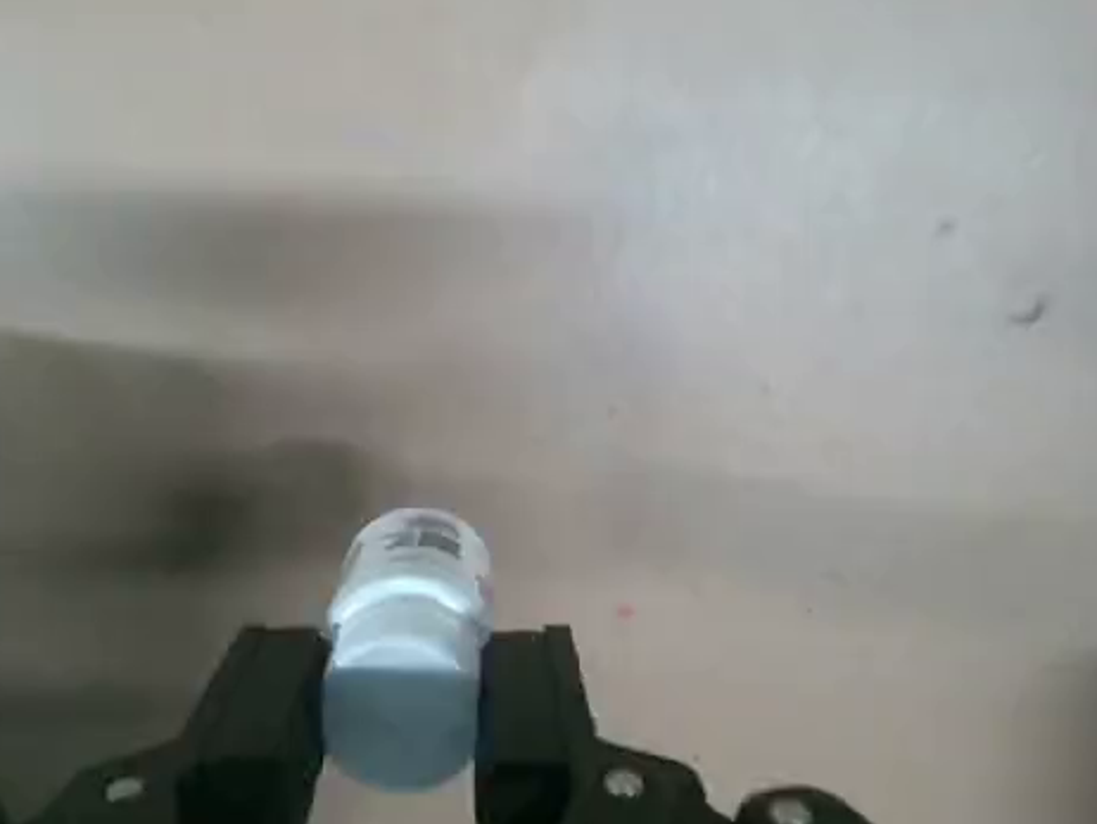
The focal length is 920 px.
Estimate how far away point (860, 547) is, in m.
0.266
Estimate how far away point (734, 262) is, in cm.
25.2
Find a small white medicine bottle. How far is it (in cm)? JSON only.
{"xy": [402, 623], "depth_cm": 13.3}
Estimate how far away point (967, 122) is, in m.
0.243
